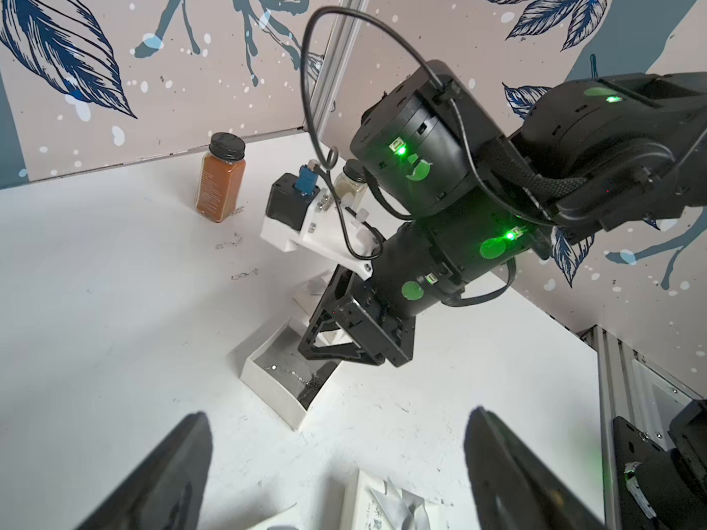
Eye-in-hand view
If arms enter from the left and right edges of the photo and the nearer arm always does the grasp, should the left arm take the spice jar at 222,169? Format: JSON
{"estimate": "yes"}
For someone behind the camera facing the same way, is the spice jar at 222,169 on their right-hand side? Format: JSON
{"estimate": "no"}
